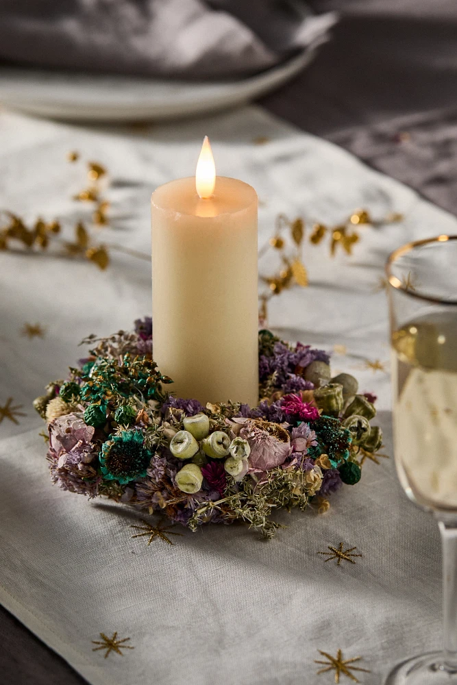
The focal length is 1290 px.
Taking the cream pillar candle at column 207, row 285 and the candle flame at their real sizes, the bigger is the cream pillar candle.
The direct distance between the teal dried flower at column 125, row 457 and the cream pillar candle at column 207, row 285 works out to 10.9 centimetres.
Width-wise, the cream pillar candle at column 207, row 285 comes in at 6.0 centimetres.
